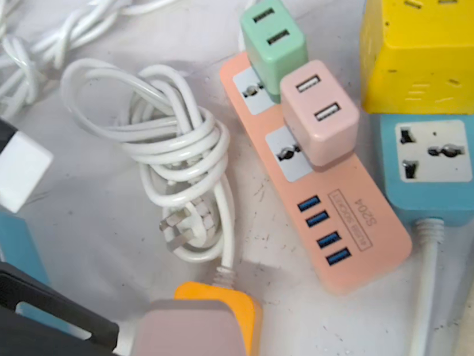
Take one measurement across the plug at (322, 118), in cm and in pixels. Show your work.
True size ~ 5.1 cm
Edge pixels: (294, 71), (346, 157)
Apparent size = sqrt((346 - 294)**2 + (157 - 71)**2) = 100 px
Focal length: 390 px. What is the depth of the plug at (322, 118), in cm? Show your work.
Depth = focal length * true size / apparent size = 390 * 5.1 / 100 = 19.9 cm
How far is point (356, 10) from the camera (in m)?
0.296
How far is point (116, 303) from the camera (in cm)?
27.2
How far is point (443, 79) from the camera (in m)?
0.188
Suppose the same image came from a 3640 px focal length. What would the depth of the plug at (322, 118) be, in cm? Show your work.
Depth = focal length * true size / apparent size = 3640 * 5.1 / 100 = 185.6 cm
